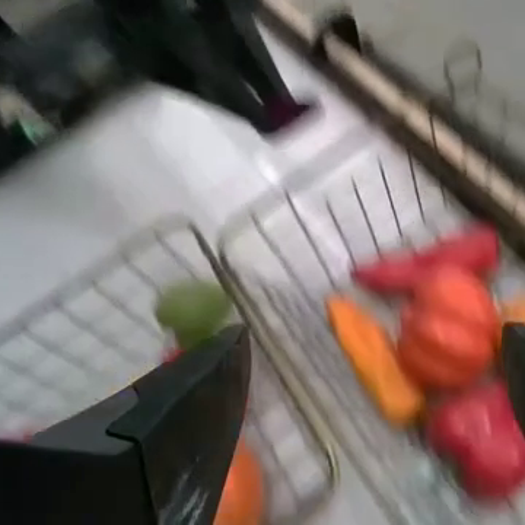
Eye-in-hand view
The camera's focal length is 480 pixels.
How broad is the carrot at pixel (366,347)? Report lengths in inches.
1.3in wide.

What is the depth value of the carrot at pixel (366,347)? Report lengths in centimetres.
The camera is 36.9cm from the carrot at pixel (366,347).

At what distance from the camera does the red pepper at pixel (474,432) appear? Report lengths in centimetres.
That's 29.5cm.

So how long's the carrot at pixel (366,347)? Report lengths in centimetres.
11.5cm or so.

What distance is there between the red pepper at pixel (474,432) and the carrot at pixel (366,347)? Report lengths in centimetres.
Roughly 10.4cm in a straight line.

